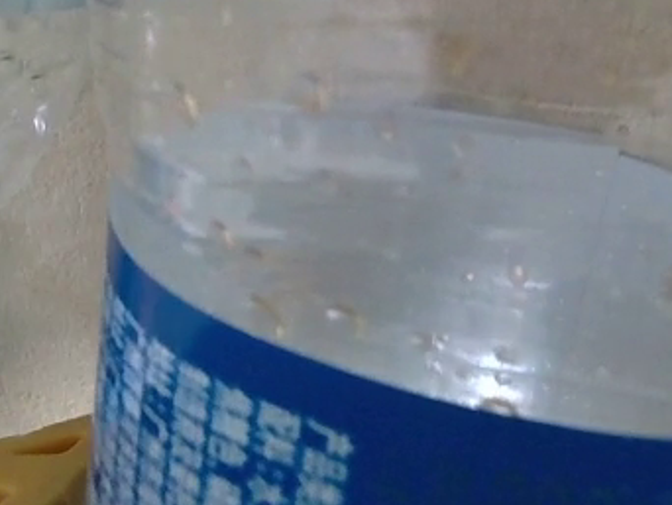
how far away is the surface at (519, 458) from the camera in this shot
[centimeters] 3.4 cm
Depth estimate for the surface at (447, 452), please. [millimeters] 35 mm
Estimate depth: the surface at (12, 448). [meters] 0.086 m
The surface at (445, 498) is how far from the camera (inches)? 1.4 in
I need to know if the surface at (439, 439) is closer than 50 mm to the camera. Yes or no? yes
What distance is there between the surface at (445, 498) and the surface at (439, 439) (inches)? 0.1 in
